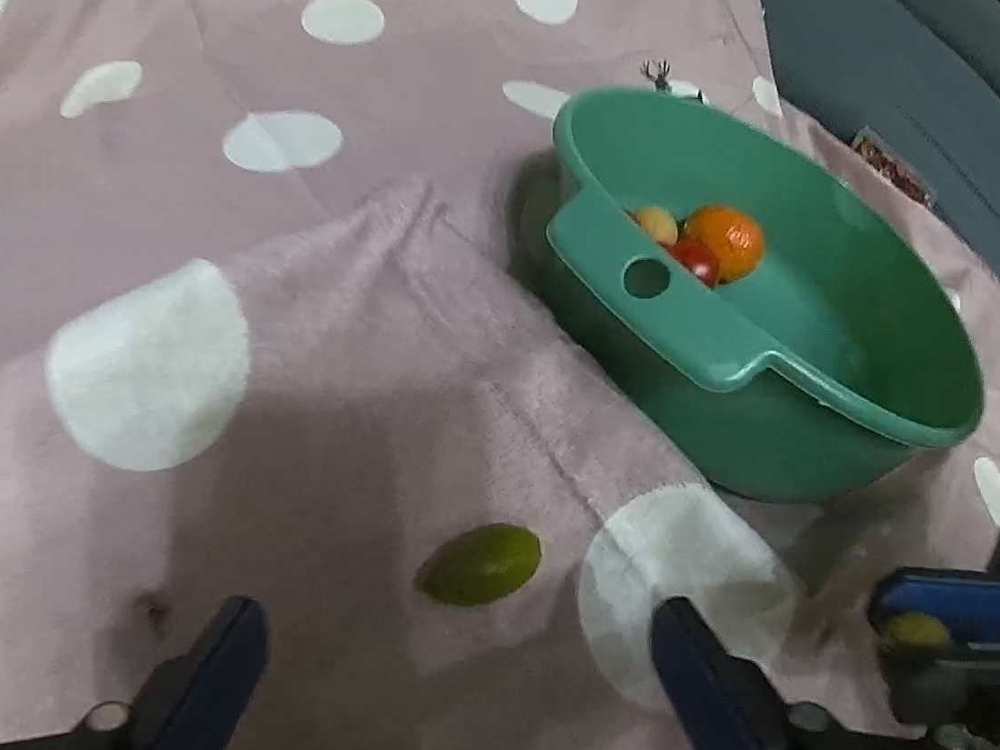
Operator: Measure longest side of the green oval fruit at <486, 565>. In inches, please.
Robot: 1.3 inches
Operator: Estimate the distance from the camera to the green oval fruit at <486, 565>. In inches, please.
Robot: 5.7 inches
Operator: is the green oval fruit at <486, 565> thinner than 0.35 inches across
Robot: no
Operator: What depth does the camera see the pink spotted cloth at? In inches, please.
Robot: 9.6 inches
